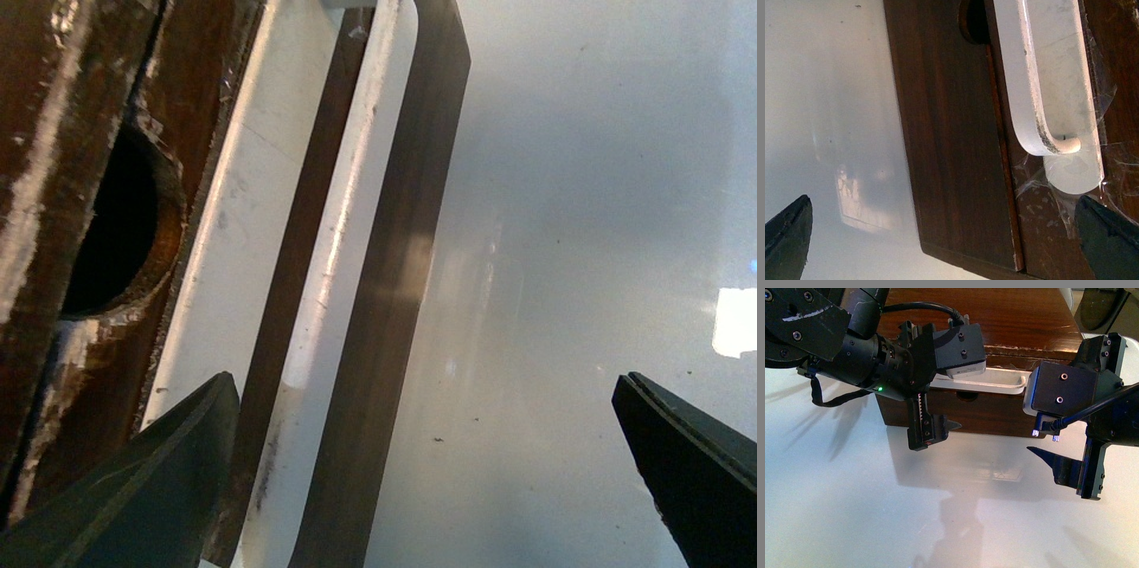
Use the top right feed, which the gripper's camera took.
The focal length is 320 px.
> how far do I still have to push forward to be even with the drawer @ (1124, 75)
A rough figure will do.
I'd say 5 centimeters.
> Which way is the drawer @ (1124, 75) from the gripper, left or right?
Right, I think.
